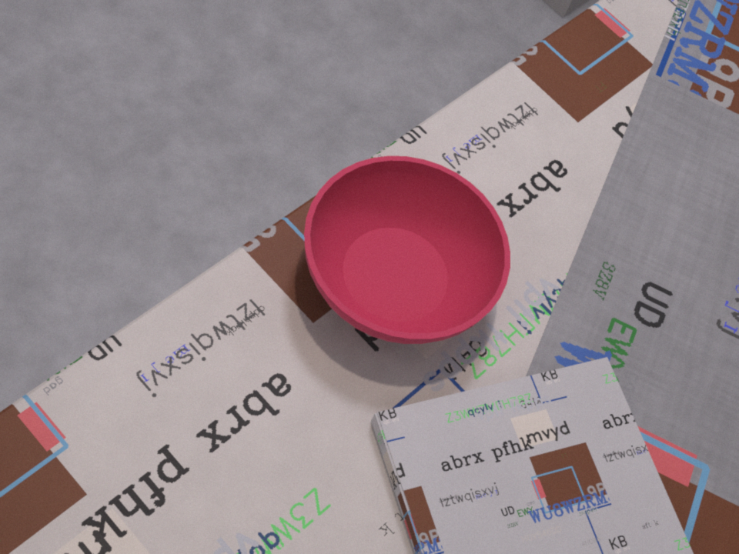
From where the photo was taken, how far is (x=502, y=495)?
1.653 ft

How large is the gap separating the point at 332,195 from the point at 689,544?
0.241 metres

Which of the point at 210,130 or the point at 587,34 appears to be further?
the point at 210,130

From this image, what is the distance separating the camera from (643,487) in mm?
519

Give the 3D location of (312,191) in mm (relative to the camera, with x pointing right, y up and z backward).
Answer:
(-87, 128, -1633)

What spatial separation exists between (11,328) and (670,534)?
1.119m

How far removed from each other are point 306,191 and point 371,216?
1072 millimetres

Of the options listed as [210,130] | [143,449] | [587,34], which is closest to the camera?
[143,449]

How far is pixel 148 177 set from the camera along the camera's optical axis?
1.591 m

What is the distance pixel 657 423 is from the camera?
0.549m

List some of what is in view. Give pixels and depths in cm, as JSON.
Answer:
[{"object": "bowl", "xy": [406, 249], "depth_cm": 56.7}]

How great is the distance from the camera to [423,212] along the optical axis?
57.1 centimetres

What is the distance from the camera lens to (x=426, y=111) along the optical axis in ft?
5.730

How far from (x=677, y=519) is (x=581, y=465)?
52 mm

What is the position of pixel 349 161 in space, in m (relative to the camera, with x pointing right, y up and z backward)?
(-0.032, 0.178, -1.671)

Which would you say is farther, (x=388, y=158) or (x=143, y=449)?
(x=388, y=158)

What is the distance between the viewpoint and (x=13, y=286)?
146.9 centimetres

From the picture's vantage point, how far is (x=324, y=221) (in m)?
0.547
